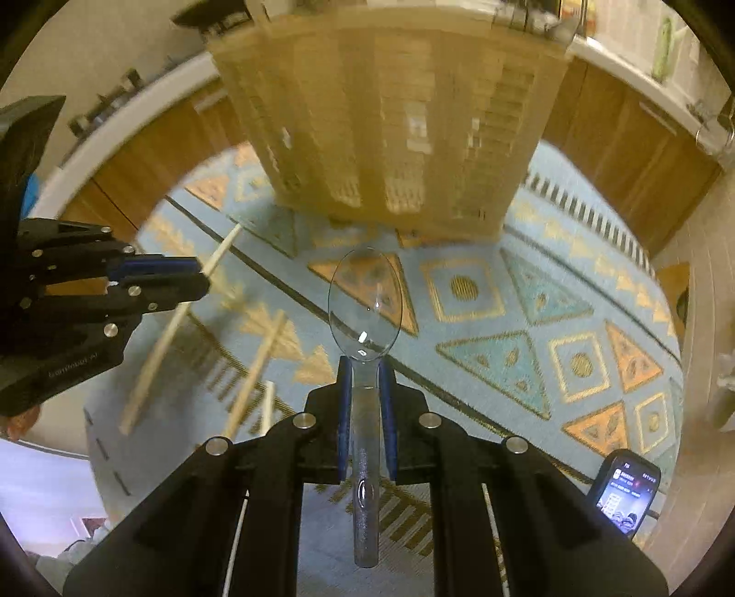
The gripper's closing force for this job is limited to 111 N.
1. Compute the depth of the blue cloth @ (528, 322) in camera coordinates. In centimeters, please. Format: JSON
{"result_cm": 16.5}
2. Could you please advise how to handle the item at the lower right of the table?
Grip its edges gently; avoid pressing the screen.
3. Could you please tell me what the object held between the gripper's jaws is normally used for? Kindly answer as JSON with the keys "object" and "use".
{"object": "clear spoon", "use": "scooping, stirring or eating food"}
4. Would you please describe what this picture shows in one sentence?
A black gripper holds a clear spoon above a table with a patterned blue cloth, where there are a tan basket, some thin pale sticks and a phone, with another black gripper at the left.
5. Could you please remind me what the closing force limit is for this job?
The closing force limit is 111 N.
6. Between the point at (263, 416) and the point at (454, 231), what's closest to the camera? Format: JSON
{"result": "point at (263, 416)"}
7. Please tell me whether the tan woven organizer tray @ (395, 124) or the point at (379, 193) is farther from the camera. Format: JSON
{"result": "point at (379, 193)"}
